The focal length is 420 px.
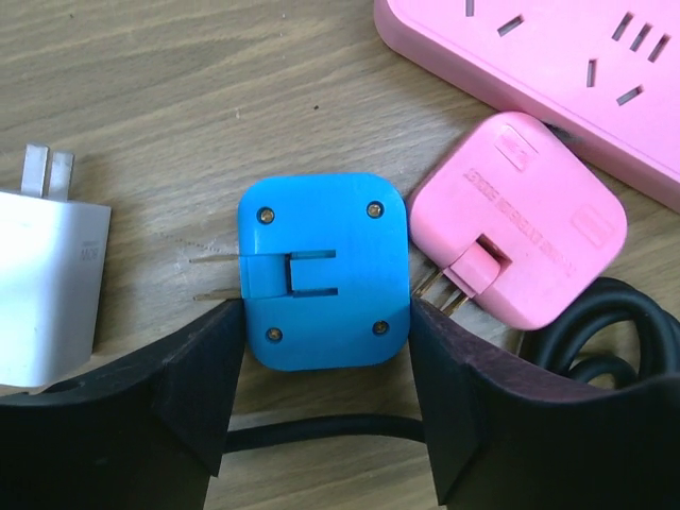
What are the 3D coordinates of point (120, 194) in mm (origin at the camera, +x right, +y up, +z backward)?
(-79, 23, -147)

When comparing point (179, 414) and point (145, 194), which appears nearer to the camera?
point (179, 414)

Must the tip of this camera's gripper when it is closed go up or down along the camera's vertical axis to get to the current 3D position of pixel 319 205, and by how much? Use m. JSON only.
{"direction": "up", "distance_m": 0.034}

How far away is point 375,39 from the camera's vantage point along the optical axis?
0.483ft

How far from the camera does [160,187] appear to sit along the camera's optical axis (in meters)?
0.147

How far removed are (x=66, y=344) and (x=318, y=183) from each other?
0.093 m

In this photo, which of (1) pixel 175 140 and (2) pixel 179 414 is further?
(1) pixel 175 140

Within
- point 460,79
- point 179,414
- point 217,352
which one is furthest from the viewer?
point 460,79

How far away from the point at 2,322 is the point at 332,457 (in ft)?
0.383

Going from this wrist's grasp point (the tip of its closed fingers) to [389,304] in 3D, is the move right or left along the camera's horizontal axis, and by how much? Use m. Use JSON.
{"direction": "right", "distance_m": 0.021}

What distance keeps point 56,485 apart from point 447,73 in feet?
0.483

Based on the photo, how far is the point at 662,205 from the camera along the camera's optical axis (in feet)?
0.518

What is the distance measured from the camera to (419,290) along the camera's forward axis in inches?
6.07

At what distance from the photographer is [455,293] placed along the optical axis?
0.156m

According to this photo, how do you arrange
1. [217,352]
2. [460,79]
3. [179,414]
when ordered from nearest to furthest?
[179,414], [217,352], [460,79]

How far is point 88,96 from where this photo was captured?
143mm

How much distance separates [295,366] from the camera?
137 mm

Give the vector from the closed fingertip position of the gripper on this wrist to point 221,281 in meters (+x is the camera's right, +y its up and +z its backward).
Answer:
(-0.038, 0.009, -0.001)

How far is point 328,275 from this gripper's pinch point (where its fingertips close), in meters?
0.019

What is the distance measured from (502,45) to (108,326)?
160 mm

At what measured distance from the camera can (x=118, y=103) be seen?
14.4 centimetres

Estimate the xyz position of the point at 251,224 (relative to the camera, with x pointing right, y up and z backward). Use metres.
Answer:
(-0.029, 0.012, -0.133)

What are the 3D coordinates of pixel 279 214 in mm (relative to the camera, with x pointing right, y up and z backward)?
(-20, 15, -133)

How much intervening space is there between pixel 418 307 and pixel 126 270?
104 millimetres

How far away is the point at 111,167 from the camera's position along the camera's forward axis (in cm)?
14.6

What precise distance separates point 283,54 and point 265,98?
1.7cm

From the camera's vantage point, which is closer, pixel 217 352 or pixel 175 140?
pixel 217 352
